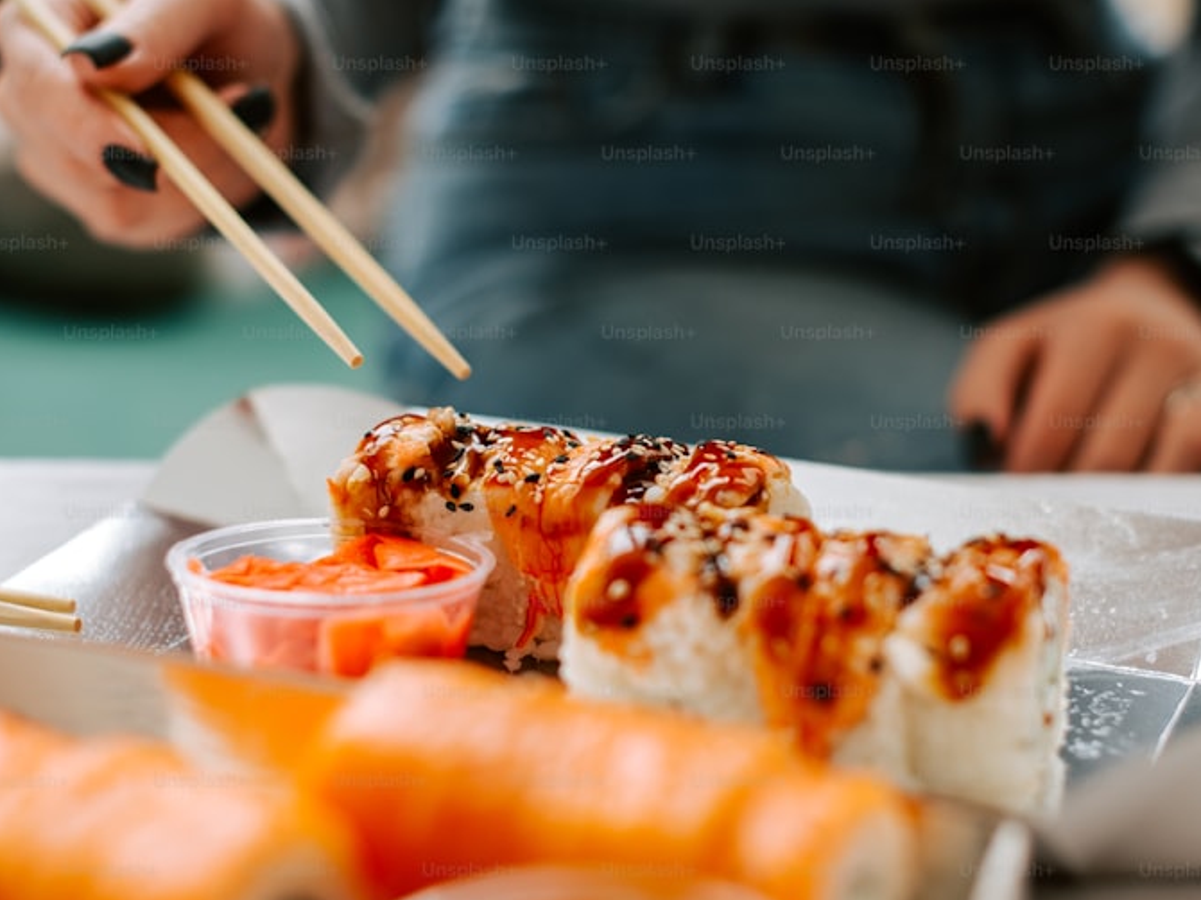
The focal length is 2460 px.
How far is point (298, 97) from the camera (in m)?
0.692
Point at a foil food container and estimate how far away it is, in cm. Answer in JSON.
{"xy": [1164, 633], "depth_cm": 51.4}
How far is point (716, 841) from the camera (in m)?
0.373
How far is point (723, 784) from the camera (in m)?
0.379
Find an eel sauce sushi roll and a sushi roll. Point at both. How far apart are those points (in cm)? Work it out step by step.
Eel sauce sushi roll: at (834, 644), depth: about 42.9 cm
Sushi roll: at (604, 800), depth: about 37.9 cm
Difference in the image plane: about 4.4 cm
Depth difference = 42.9 - 37.9 = 5.0 cm
Straight-line distance = sqrt(difference in the image plane^2 + depth difference^2) = sqrt(4.4^2 + 5.0^2) = 6.7 cm
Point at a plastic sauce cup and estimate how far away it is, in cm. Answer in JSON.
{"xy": [319, 612], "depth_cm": 47.2}
